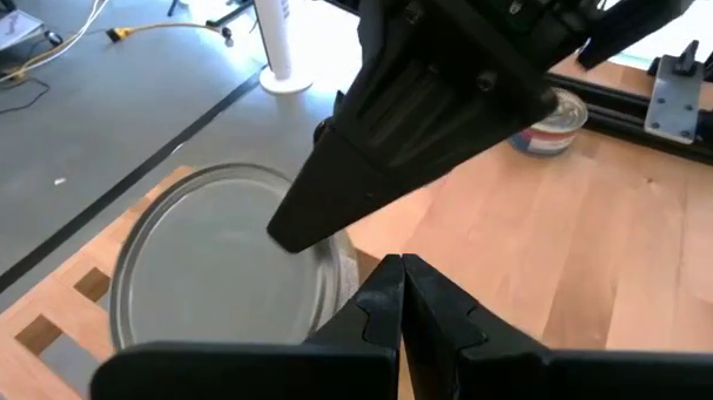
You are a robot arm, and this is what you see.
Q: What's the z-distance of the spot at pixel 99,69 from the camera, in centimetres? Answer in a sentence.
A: The camera sees the spot at pixel 99,69 at a depth of 210.5 centimetres.
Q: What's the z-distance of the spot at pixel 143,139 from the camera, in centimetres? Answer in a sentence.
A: The camera sees the spot at pixel 143,139 at a depth of 173.6 centimetres.
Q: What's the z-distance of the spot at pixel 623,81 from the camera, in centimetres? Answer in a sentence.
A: The camera sees the spot at pixel 623,81 at a depth of 50.9 centimetres.
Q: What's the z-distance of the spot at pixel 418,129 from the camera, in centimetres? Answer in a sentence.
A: The camera sees the spot at pixel 418,129 at a depth of 10.5 centimetres.
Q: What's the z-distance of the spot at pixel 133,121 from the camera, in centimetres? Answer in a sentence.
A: The camera sees the spot at pixel 133,121 at a depth of 181.8 centimetres.
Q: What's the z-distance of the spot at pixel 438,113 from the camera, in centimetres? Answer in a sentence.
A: The camera sees the spot at pixel 438,113 at a depth of 10.4 centimetres.
